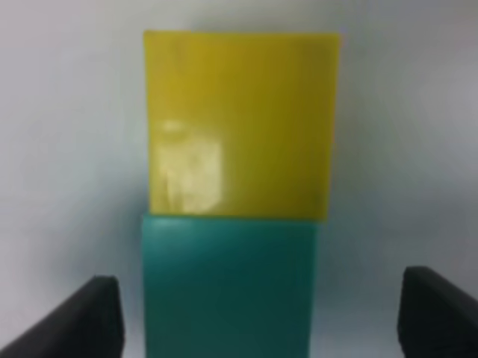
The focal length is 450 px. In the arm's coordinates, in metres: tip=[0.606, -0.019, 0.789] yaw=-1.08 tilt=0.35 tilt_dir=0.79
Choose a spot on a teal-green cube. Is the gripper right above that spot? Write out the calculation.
Teal-green cube: at (228, 288)
Going straight down, the gripper lands at: (250, 292)
Gap right in the picture: about -0.004 m
Gap up in the picture: about 0.005 m
Picture right, in the arm's axes = (cos(yaw), sin(yaw)) = (cos(-1.08), sin(-1.08)) = (0.471, -0.882)
Picture up, in the arm's axes = (-sin(yaw), cos(yaw)) = (0.882, 0.471)
Move = gap right * picture right + gap up * picture up = -0.004 * (0.471, -0.882) + 0.005 * (0.882, 0.471) = (0.003, 0.006) m
Target = tip + move = (0.606, -0.019) + (0.003, 0.006) = (0.609, -0.013) m
Length of the move = sqrt(0.003^2 + 0.006^2) = 0.007 m
Lined up (within 0.02 m)? 0.007 < 0.02, so yes
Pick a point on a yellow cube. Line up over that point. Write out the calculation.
Yellow cube: at (243, 124)
Going straight down, the gripper lands at: (250, 292)
Gap right in the picture: about -0.001 m
Gap up in the picture: about 0.043 m
Picture right, in the arm's axes = (cos(yaw), sin(yaw)) = (cos(-1.08), sin(-1.08)) = (0.471, -0.882)
Picture up, in the arm's axes = (-sin(yaw), cos(yaw)) = (0.882, 0.471)
Move = gap right * picture right + gap up * picture up = -0.001 * (0.471, -0.882) + 0.043 * (0.882, 0.471) = (0.037, 0.021) m
Target = tip + move = (0.606, -0.019) + (0.037, 0.021) = (0.643, 0.002) m
Length of the move = sqrt(0.037^2 + 0.021^2) = 0.043 m
Already lined up (within 0.02 m)? 0.043 >= 0.02, so no
